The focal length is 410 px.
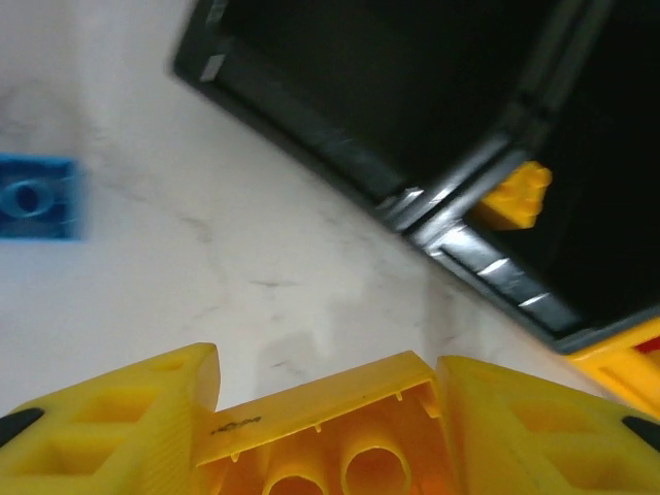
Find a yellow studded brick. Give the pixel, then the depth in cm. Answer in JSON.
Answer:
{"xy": [330, 434], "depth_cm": 8.0}

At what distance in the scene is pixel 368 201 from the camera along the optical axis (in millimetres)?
180

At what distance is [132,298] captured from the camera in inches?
6.89

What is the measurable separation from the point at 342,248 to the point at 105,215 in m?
0.111

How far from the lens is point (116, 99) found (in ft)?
0.577

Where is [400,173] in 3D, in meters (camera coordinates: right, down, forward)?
(0.030, -0.030, 0.170)

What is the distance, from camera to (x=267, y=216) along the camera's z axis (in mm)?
197

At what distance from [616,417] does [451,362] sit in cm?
3.3

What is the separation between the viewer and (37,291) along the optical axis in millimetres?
163

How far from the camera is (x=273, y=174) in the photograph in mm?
199

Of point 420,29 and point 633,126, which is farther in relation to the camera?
point 633,126

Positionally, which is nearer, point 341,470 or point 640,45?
point 341,470

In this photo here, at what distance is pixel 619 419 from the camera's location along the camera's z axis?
0.063 meters

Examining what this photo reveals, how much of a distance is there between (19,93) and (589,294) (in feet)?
0.937

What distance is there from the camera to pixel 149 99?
0.592 ft

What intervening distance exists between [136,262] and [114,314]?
24 mm

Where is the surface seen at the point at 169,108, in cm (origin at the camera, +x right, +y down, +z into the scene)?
(-7.3, -6.3, 18.3)

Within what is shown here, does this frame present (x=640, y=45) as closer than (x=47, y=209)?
No
